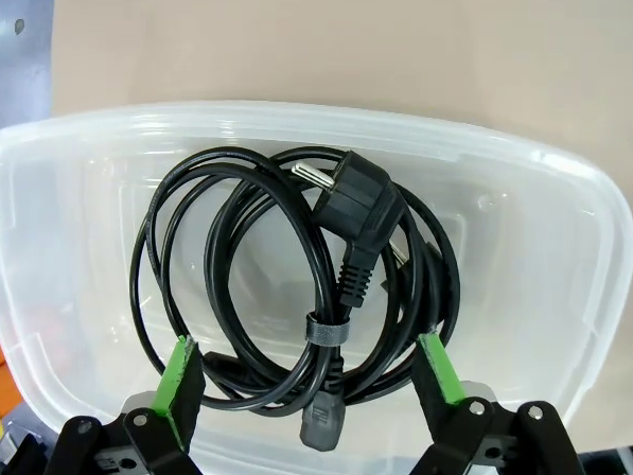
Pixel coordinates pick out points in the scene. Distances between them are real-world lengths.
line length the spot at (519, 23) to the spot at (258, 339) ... 0.28 m
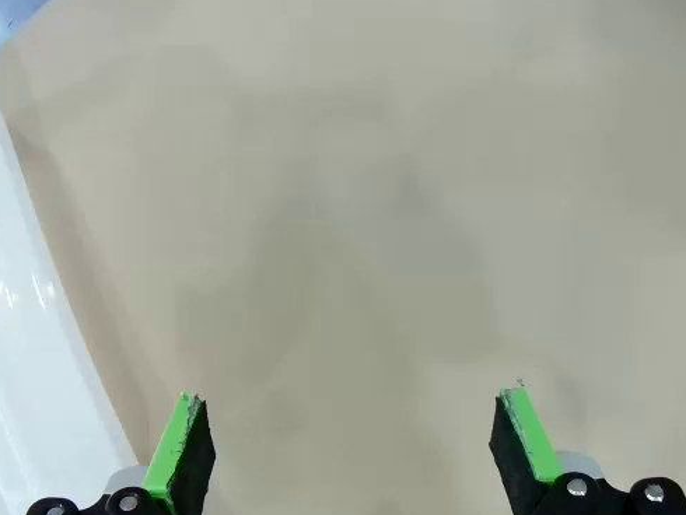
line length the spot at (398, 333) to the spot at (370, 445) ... 0.06 m
